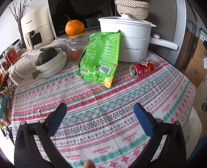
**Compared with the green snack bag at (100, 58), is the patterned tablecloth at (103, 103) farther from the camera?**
No

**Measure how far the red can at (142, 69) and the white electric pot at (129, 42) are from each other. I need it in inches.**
Around 3.9 in.

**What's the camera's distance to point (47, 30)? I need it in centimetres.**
Somewhere near 34.0 cm.

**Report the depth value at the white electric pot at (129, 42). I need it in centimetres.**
It's roughly 23.3 cm from the lens.

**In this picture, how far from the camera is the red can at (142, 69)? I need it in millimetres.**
About 221 mm.

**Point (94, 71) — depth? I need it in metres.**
Roughly 0.248 m.

